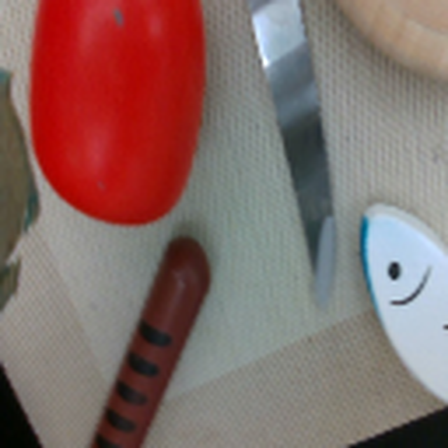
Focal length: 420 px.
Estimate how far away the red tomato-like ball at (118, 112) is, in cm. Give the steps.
Physical size ≈ 4.6 cm
Edge pixels: (33, 112), (201, 112)
Apparent size = 201 − 33 = 168 px
Distance = focal length × physical size / apparent size = 420 × 4.6 / 168 = 11.5 cm
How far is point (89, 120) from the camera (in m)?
0.115
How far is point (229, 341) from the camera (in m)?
0.170
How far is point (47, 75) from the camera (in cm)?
11.6
